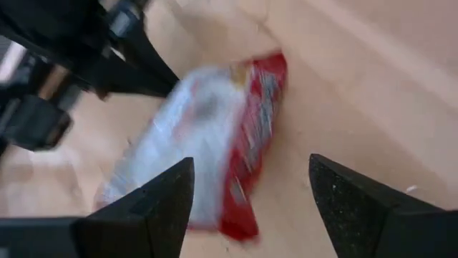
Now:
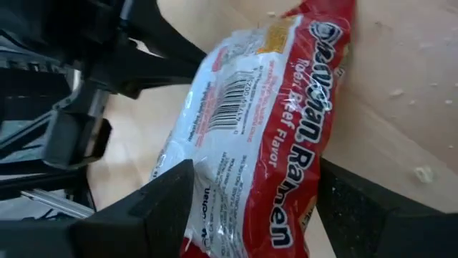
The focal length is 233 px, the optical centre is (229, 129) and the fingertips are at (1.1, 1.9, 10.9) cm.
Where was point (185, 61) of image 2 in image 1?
[156, 79]
